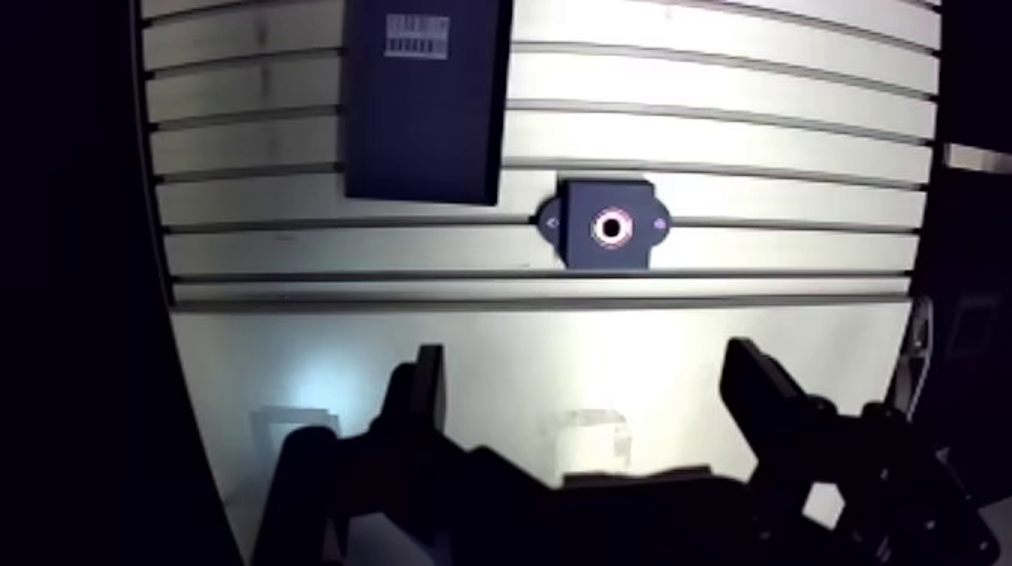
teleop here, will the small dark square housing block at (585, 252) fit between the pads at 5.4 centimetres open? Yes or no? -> no
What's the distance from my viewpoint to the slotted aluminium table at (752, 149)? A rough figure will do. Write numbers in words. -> forty-eight centimetres
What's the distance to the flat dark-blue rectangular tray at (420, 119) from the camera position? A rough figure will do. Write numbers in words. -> forty-six centimetres
